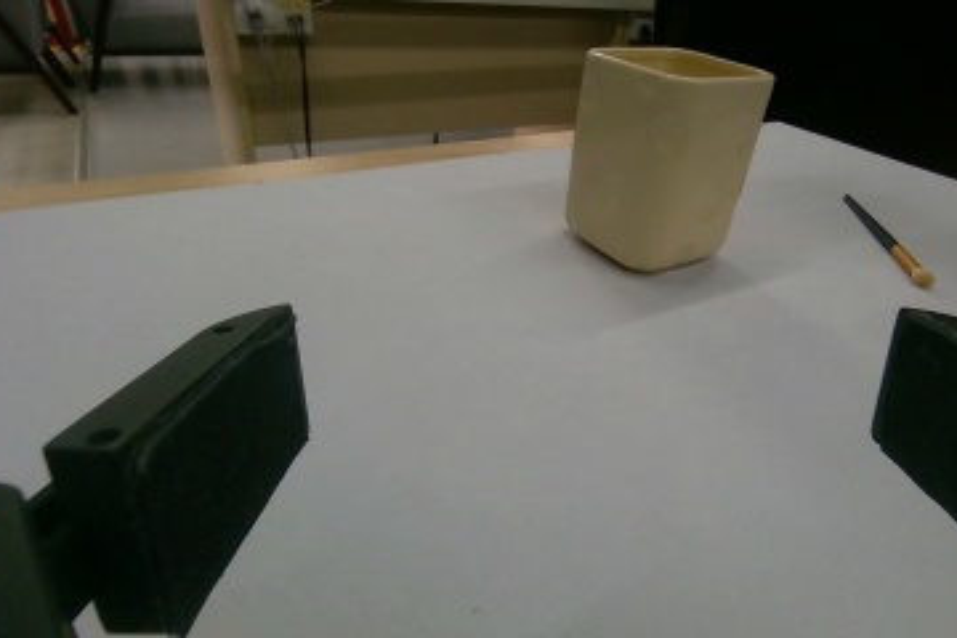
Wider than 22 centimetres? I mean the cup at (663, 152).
No.
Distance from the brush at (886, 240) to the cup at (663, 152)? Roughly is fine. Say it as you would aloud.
Twenty-two centimetres.
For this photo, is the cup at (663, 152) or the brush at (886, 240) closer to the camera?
The cup.
